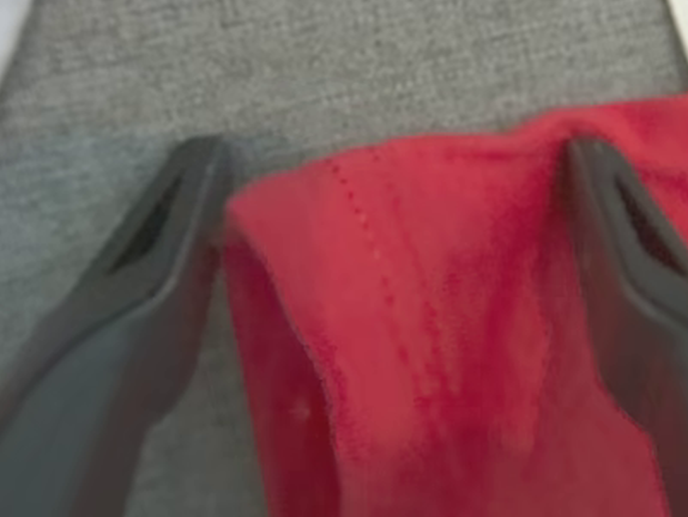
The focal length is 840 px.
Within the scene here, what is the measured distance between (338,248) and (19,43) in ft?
0.138

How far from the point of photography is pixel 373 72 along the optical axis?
0.310ft

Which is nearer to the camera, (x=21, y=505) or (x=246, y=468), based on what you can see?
(x=21, y=505)

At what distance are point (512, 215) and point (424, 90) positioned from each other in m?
0.018

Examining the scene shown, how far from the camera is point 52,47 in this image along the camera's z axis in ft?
0.300

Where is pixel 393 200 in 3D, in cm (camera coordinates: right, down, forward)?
(0.6, -0.7, 9.2)

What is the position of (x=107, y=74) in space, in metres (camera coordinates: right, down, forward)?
(-0.026, -0.021, 0.092)

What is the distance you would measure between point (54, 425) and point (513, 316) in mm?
50

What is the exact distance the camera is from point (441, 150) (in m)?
0.094

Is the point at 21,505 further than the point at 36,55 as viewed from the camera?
No

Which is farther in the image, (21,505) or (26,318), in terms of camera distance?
(26,318)

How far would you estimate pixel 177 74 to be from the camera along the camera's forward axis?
9.3 cm

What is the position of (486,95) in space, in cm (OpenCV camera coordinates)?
(1.7, -1.9, 9.6)

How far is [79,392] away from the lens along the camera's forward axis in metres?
0.074

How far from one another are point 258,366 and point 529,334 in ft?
0.101

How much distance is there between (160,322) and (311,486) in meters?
0.028

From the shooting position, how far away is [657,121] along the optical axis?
0.097m

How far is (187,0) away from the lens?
0.303 ft

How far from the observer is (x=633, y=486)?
0.100 meters

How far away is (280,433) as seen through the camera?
0.315 feet

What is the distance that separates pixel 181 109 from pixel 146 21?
1.1cm
